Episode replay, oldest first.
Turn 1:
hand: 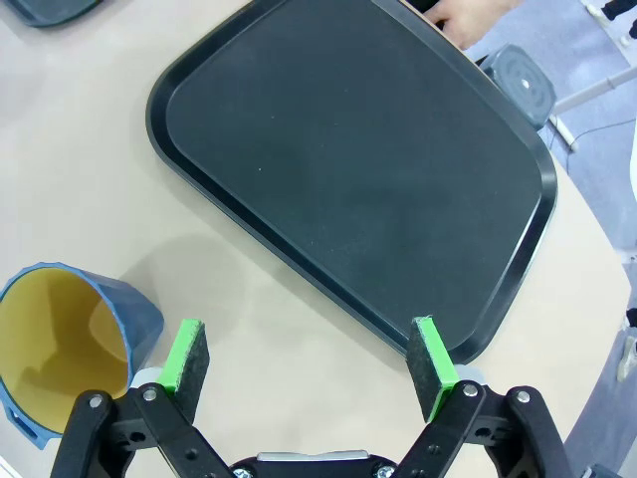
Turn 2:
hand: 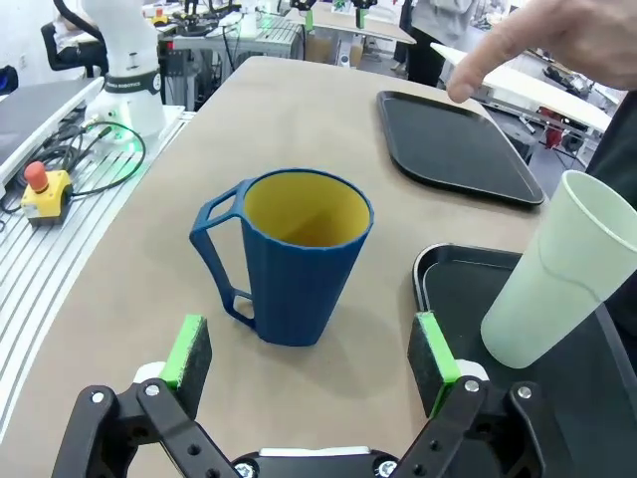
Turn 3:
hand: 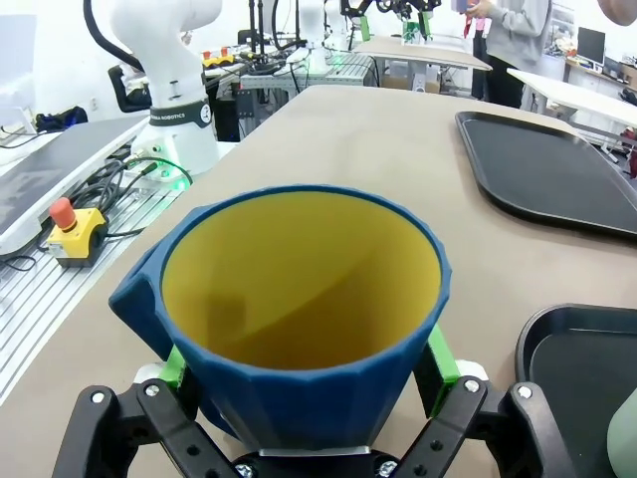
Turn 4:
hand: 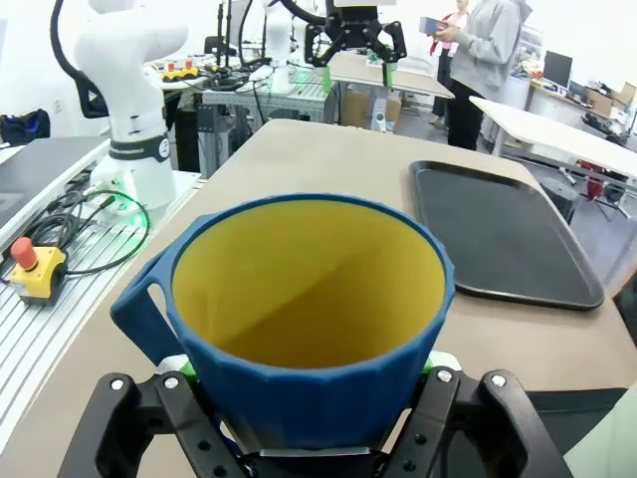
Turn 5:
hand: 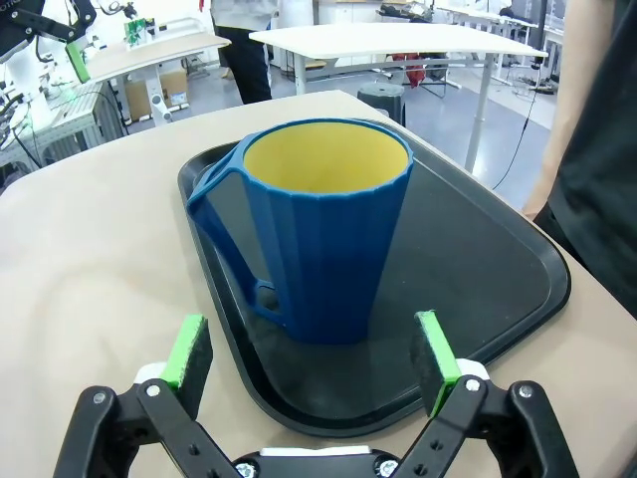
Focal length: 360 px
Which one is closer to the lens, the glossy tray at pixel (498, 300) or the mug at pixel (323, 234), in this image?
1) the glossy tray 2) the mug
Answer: 2)
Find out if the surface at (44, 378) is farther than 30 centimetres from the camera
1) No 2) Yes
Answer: 1)
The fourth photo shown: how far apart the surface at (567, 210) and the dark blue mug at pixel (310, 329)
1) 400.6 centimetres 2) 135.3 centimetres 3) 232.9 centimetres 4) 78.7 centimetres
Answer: 3)
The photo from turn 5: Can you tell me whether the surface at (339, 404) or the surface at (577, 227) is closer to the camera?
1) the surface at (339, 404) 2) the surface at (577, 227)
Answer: 1)
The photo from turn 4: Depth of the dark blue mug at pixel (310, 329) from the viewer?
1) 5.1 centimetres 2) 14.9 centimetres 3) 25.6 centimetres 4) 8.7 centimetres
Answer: 2)
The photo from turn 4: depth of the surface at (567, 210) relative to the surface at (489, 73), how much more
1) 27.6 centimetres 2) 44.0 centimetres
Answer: 2)
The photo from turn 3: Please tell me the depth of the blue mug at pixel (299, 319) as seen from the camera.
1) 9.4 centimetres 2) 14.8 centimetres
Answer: 2)
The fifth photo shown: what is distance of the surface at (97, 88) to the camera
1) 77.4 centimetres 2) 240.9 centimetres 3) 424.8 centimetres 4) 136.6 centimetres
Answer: 4)
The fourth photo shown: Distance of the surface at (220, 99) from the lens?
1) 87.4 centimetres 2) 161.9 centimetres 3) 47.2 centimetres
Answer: 2)
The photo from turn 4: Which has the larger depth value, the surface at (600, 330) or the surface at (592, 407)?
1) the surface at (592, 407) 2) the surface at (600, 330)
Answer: 2)
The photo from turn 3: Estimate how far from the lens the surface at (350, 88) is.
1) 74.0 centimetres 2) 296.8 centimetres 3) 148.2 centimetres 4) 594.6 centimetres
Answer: 1)
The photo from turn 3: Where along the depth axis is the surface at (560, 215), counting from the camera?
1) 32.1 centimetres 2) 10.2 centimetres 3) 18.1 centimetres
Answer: 1)
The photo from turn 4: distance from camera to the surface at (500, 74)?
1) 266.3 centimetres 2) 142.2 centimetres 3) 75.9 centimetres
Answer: 2)
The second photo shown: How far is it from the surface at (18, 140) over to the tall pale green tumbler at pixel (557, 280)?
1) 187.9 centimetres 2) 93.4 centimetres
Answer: 2)
